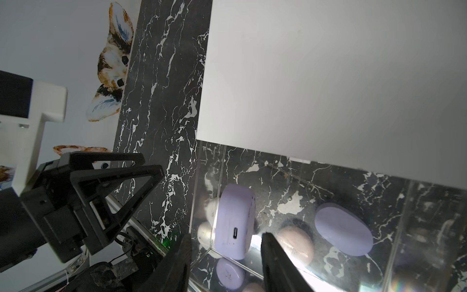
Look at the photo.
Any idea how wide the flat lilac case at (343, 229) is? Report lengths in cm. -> 4.2
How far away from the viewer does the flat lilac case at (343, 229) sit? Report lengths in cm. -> 18.8
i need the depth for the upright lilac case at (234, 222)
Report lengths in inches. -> 6.6
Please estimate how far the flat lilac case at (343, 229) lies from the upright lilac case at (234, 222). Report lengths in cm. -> 13.0
